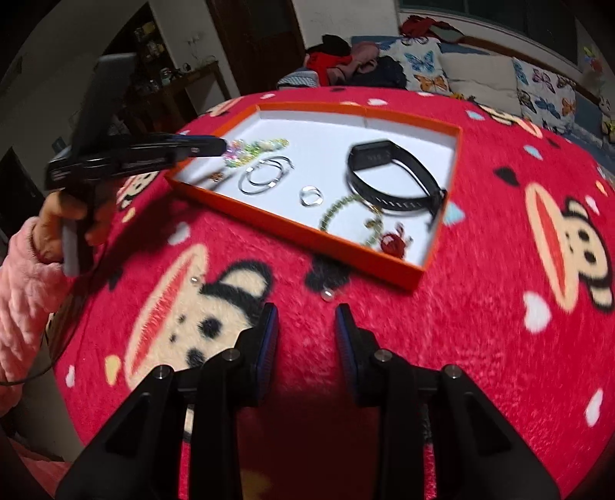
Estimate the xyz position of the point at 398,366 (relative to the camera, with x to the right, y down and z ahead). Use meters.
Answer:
(0.032, 0.041, 0.071)

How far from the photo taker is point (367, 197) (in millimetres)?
177

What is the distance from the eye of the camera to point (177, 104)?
217.0 centimetres

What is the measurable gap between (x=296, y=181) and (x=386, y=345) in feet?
0.542

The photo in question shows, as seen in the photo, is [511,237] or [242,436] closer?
[242,436]

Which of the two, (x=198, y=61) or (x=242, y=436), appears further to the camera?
(x=198, y=61)

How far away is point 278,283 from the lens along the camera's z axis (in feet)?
0.533

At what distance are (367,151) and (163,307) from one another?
22.5 centimetres

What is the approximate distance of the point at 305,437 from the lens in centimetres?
9.9

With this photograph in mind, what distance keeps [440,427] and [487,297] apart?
4.34 inches

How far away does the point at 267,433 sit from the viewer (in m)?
0.104

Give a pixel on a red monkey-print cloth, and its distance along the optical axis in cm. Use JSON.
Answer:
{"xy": [481, 308], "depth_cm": 12.2}

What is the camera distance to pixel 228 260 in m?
0.184

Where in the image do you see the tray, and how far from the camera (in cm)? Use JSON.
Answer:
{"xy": [292, 227], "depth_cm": 15.4}

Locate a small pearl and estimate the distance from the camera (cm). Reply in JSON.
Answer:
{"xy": [327, 294], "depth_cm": 15.1}

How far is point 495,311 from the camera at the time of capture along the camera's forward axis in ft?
0.385

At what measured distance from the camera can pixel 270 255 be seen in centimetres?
17.8

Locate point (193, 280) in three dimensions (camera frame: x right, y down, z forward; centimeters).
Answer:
(-9.5, 2.5, 17.9)

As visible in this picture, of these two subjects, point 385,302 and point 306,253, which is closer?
point 385,302

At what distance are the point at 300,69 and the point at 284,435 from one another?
158.0cm
